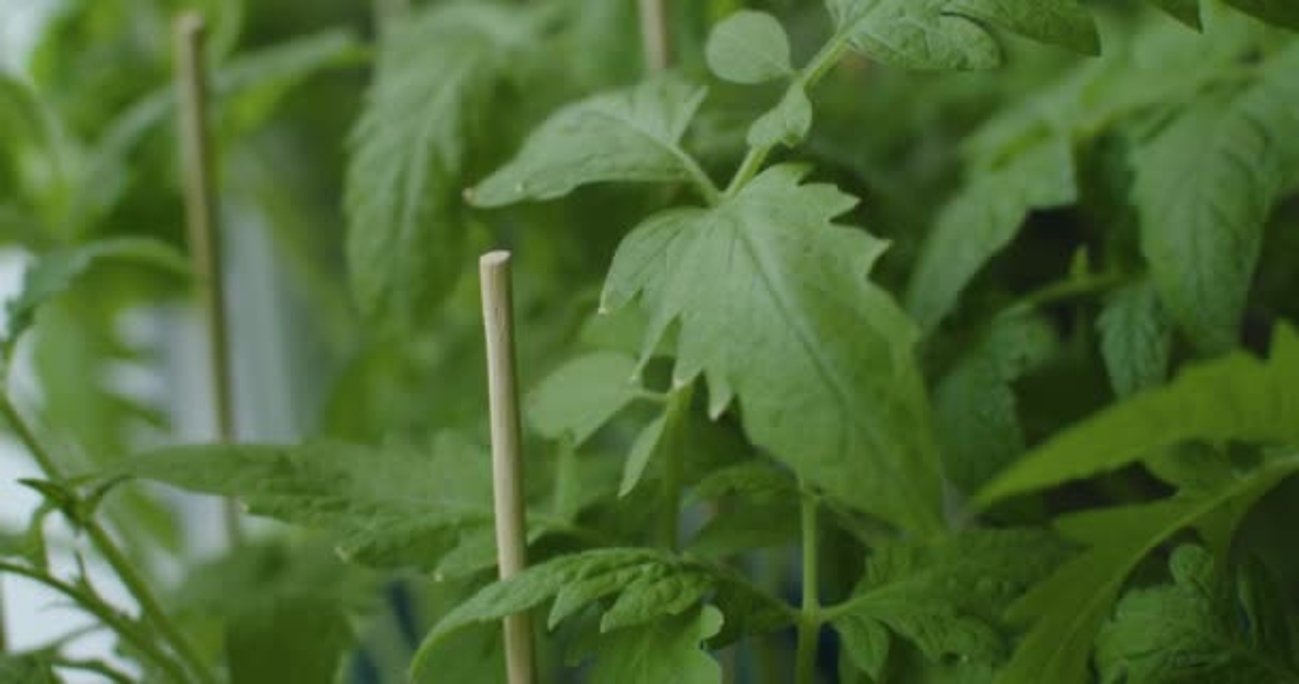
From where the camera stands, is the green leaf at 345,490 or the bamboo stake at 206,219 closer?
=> The green leaf
